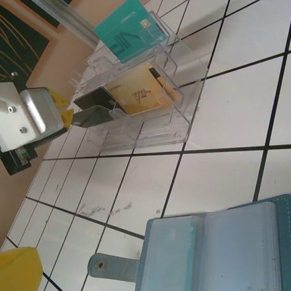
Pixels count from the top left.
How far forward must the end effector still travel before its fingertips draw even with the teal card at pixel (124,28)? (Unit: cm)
About 25.9 centimetres
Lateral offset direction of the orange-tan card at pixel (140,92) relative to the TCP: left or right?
Left
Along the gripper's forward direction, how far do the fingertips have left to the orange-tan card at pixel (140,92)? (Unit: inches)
About 9.4 inches
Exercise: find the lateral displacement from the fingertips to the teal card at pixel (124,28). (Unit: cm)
Left: 4.6 centimetres
